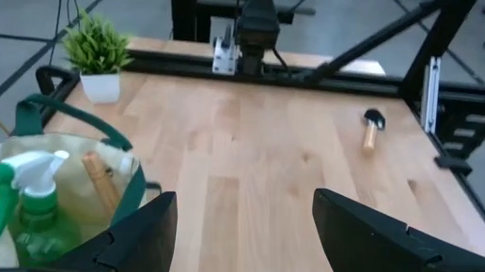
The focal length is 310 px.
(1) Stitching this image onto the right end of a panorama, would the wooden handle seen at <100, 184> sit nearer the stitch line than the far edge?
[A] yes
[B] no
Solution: A
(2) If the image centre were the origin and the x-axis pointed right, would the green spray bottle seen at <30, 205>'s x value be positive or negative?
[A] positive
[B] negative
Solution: B
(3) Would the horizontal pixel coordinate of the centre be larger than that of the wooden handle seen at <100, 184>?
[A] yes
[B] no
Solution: A
